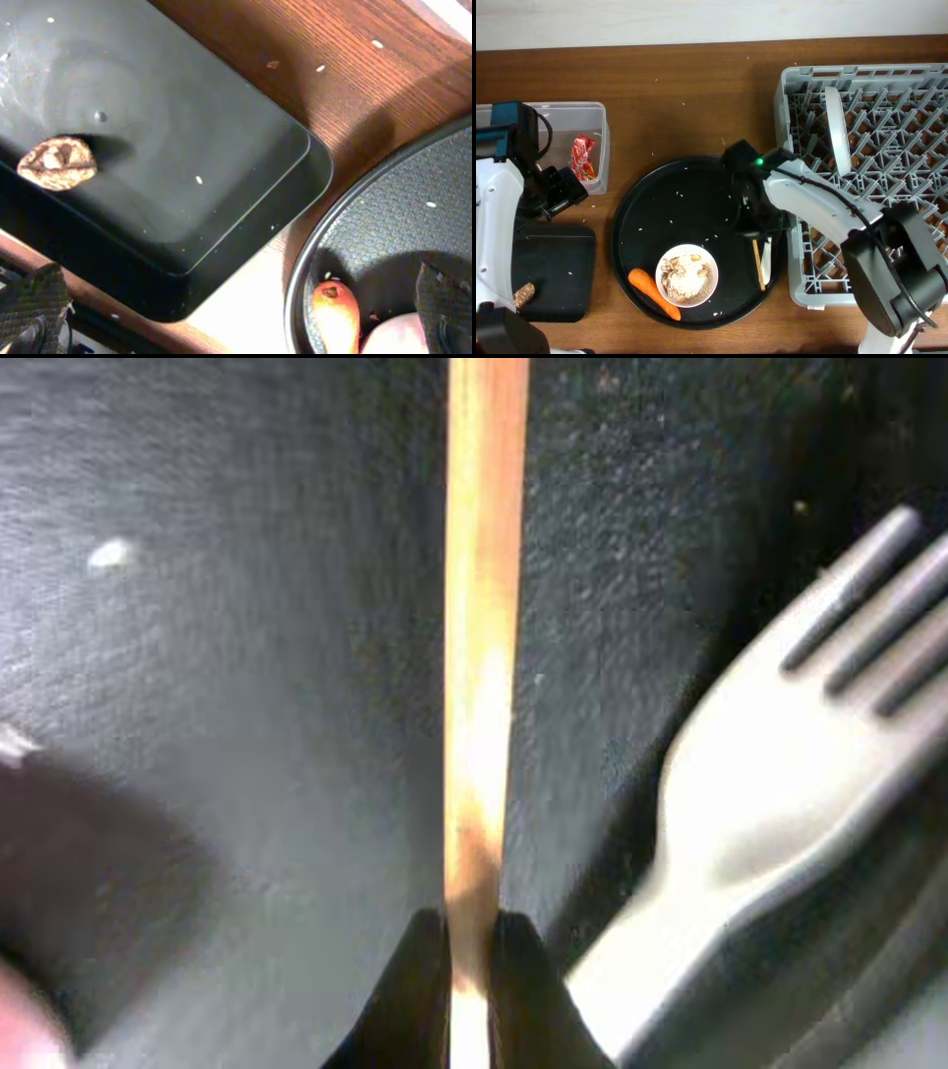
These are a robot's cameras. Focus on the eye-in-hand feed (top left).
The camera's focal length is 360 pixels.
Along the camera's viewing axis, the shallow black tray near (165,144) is 249 mm out.
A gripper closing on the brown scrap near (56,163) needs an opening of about 44 mm.
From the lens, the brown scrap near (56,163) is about 232 mm away.
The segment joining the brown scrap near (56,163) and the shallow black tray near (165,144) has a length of 71 mm.
